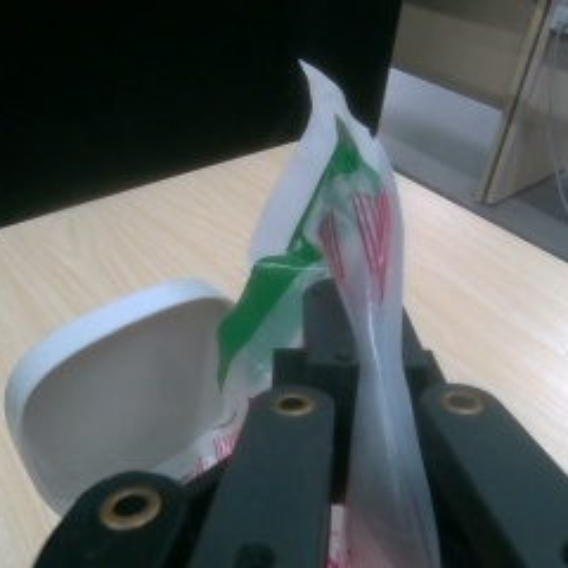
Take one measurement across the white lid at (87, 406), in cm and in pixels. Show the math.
Actual span ≈ 6.2 cm
Opposite edges: (16, 442), (215, 343)
Span in the image = √((215 − 16)² + (442 − 343)²) = 222 px
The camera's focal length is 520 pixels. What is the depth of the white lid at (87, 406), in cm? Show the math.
Depth = focal length × actual span ÷ span in the image = 520 × 6.2 ÷ 222 = 14.5 cm
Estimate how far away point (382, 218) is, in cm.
9.4
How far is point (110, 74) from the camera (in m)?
0.659
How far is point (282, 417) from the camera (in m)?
0.068
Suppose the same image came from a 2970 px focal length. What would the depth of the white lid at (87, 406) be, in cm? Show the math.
Depth = focal length × actual span ÷ span in the image = 2970 × 6.2 ÷ 222 = 82.9 cm
